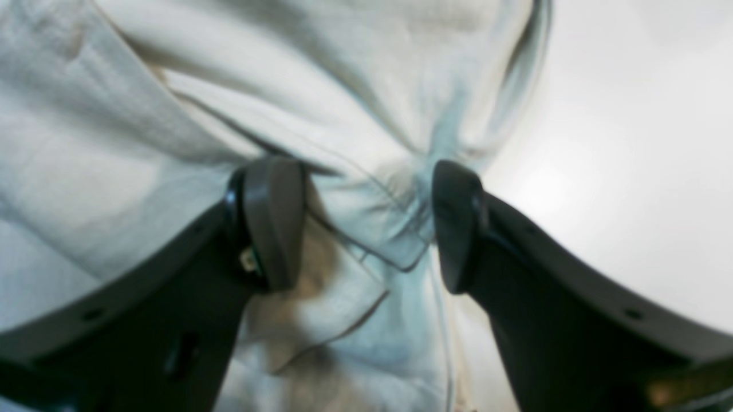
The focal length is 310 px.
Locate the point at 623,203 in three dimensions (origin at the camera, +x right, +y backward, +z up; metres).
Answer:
(0.114, -0.139, 0.001)

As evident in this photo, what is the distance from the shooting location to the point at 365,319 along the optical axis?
0.374 ft

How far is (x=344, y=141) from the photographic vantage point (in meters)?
0.106

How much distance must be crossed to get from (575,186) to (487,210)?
0.079 metres

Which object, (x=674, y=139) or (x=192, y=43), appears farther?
(x=674, y=139)

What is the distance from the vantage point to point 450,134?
0.111 meters

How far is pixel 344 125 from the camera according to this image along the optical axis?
107 millimetres

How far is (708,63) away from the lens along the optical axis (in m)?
0.137

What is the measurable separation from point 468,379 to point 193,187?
0.411 ft

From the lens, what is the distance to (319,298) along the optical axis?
112mm

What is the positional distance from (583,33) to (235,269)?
0.515 ft

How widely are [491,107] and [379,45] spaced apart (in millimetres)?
46

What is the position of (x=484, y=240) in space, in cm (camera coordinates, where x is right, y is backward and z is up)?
(3.0, -8.0, -0.9)

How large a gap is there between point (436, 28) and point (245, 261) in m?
0.097

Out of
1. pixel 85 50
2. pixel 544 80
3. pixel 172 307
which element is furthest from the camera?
pixel 544 80

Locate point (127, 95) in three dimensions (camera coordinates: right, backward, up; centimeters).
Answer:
(-7.2, -9.4, 3.3)

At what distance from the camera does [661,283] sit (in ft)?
0.485

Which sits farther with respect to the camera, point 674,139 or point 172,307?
point 674,139

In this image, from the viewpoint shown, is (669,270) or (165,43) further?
(669,270)

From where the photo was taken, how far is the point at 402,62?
0.106 m

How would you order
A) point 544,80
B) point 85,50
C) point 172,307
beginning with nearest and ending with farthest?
point 172,307 → point 85,50 → point 544,80

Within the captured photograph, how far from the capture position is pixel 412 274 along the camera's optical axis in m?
0.115
